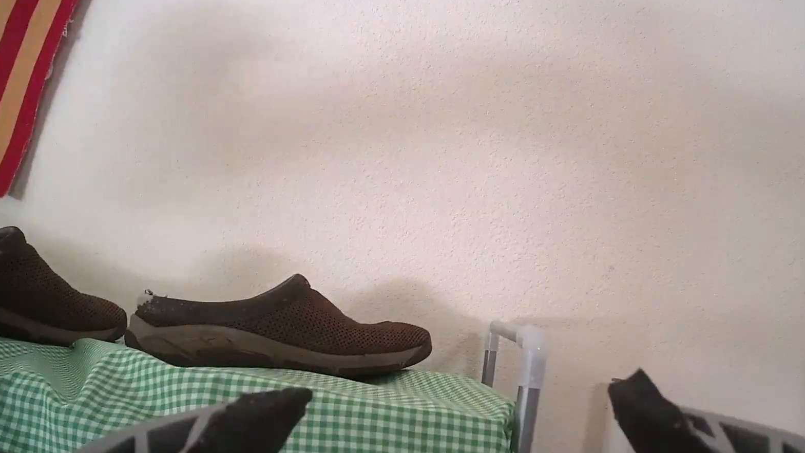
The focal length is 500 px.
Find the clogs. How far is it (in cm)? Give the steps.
Location: (281, 328)
Edge pixels: (133, 312), (429, 334)
Size in the image = √((429 − 133)² + (334 − 312)²) = 297 px
True size ≈ 25.2 cm
Depth = focal length × true size ÷ size in the image = 500 × 25.2 ÷ 297 = 42.4 cm
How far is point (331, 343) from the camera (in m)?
0.412
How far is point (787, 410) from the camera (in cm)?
58.0
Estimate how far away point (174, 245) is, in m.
0.604
